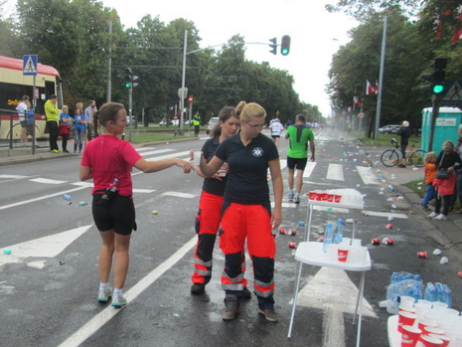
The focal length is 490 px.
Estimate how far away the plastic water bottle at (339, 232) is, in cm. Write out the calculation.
Endpoints: (339, 218), (337, 243)
Actual size ≈ 25.4 cm
Size in the image = √((339 - 337)² + (243 - 218)²) = 25 px
Distance from the camera = focal length · actual size / size in the image = 490 · 25.4 / 25 = 497.8 cm
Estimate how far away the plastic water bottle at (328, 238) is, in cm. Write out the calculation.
Endpoints: (330, 222), (327, 251)
Actual size ≈ 32.7 cm
Size in the image = √((330 - 327)² + (251 - 222)²) = 29 px
Distance from the camera = focal length · actual size / size in the image = 490 · 32.7 / 29 = 552.5 cm
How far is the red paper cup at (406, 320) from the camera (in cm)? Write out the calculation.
Endpoints: (399, 311), (399, 330)
Actual size ≈ 10.9 cm
Size in the image = 330 - 311 = 19 px
Distance from the camera = focal length · actual size / size in the image = 490 · 10.9 / 19 = 281.1 cm
